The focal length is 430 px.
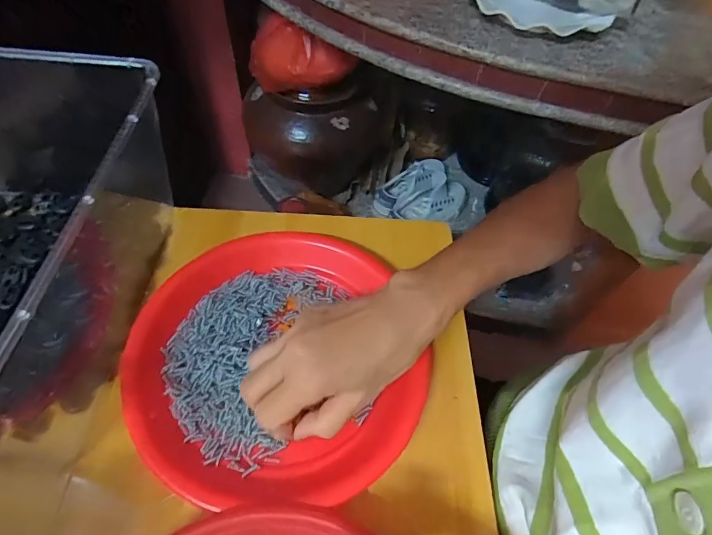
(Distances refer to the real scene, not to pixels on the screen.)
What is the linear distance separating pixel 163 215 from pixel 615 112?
530 mm

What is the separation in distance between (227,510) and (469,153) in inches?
41.15

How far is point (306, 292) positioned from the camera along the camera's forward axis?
0.39m

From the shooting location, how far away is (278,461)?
31.1 cm

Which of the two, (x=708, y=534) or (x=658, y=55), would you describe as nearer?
(x=708, y=534)

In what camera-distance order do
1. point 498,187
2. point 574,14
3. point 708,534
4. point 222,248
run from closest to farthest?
1. point 708,534
2. point 222,248
3. point 574,14
4. point 498,187

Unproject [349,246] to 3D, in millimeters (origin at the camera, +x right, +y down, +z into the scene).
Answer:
(-6, -20, 406)

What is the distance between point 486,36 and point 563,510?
490 mm

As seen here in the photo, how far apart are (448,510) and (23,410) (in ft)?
1.03

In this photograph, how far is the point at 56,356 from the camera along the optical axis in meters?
0.33

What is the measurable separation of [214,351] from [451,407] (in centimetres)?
19.8

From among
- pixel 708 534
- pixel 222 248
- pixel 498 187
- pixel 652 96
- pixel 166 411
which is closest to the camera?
pixel 708 534

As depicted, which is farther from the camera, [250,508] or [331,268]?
[331,268]

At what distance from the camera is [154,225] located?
0.42 m

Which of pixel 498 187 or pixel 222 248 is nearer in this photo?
pixel 222 248

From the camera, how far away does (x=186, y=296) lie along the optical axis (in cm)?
37.3

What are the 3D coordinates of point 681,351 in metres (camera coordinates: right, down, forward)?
(0.150, 0.039, 0.197)

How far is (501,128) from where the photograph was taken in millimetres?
1047

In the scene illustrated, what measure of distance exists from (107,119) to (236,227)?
25.3cm

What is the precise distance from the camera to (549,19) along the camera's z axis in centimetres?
55.6

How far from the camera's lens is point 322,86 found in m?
0.85

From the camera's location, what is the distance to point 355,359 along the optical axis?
27.0 cm

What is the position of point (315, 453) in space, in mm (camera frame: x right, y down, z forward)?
(-30, 136, 313)
